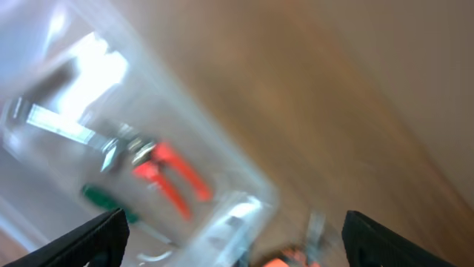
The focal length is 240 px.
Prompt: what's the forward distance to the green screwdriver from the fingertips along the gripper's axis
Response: 16.5 centimetres

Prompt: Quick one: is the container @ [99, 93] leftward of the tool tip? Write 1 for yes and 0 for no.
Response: 1

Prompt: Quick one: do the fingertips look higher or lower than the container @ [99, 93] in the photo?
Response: lower

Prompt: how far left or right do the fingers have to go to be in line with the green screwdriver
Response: 17.2 centimetres to the left

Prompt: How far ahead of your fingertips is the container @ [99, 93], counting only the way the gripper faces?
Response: 23.4 centimetres

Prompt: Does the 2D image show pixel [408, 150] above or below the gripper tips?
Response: above

